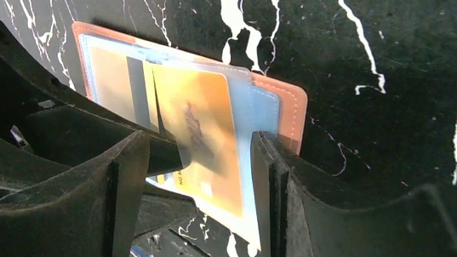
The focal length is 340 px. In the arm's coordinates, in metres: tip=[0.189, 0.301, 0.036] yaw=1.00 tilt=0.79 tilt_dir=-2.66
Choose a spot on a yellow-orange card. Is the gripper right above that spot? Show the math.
Yellow-orange card: at (193, 99)
Going straight down, the gripper lands at: (223, 121)
Offset right in the picture: about -0.019 m
Offset up in the picture: about 0.006 m
Picture right, in the arm's axes = (cos(yaw), sin(yaw)) = (cos(1.00), sin(1.00)) = (0.540, 0.841)
Picture up, in the arm's axes = (-sin(yaw), cos(yaw)) = (-0.841, 0.540)
Move = offset right * picture right + offset up * picture up = -0.019 * (0.540, 0.841) + 0.006 * (-0.841, 0.540) = (-0.015, -0.013) m
New position = tip + move = (0.189, 0.301) + (-0.015, -0.013) = (0.174, 0.288) m
Distance to move = sqrt((-0.015)^2 + (-0.013)^2) = 0.01985 m
Lined up (within 0.02 m)? 0.01985 < 0.02, so yes
